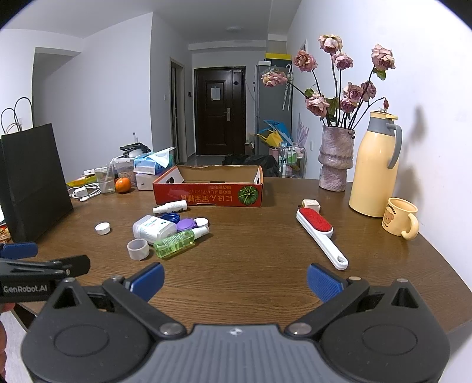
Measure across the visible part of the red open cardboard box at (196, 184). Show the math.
Physical span ≈ 33.1 cm
Edges: (152, 184), (263, 186)
Apparent span = √((263 − 152)² + (186 − 184)²) = 111 px
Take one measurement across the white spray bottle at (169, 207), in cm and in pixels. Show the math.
Physical span ≈ 10.0 cm
Edges: (152, 210), (187, 205)
Apparent span = √((187 − 152)² + (210 − 205)²) = 35 px
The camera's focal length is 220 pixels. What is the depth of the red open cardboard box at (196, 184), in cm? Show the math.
Depth = focal length × physical span / apparent span = 220 × 33.1 / 111 = 65.6 cm
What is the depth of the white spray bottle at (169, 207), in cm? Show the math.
Depth = focal length × physical span / apparent span = 220 × 10.0 / 35 = 62.9 cm
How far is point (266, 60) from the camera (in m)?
2.761
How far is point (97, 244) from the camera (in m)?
0.458
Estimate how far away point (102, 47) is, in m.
2.165
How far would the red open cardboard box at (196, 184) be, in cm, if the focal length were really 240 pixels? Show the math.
Depth = focal length × physical span / apparent span = 240 × 33.1 / 111 = 71.6 cm
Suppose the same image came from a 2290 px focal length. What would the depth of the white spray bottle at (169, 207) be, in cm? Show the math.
Depth = focal length × physical span / apparent span = 2290 × 10.0 / 35 = 654.3 cm
